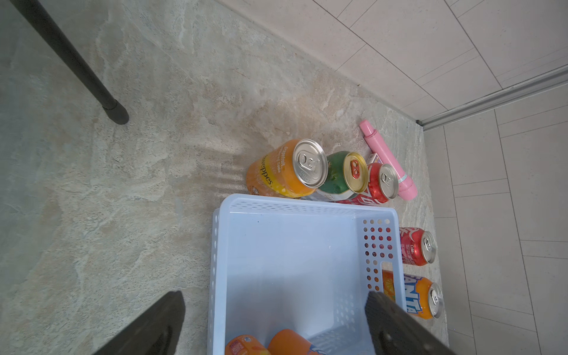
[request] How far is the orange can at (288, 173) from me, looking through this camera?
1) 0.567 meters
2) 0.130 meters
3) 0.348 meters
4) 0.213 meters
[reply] 4) 0.213 meters
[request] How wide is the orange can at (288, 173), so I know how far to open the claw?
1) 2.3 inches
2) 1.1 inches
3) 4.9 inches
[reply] 1) 2.3 inches
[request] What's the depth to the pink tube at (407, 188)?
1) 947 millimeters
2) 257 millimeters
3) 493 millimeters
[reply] 3) 493 millimeters
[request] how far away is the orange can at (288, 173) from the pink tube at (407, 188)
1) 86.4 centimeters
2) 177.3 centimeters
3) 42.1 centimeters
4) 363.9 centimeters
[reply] 3) 42.1 centimeters
